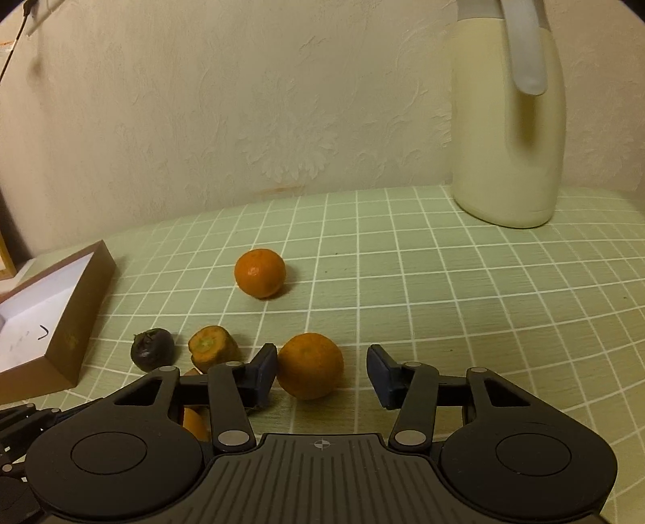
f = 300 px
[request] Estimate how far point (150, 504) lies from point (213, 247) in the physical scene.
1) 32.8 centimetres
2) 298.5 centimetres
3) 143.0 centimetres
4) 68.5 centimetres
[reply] 1
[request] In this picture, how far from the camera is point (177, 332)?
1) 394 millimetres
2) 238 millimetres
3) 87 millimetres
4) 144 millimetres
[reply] 2
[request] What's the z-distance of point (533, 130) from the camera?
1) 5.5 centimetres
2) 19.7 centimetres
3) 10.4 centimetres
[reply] 2
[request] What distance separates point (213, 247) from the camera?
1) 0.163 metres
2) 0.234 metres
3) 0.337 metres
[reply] 3
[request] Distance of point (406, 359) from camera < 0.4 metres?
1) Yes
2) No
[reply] 1
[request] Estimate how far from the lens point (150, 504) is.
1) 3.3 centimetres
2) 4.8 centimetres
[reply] 1
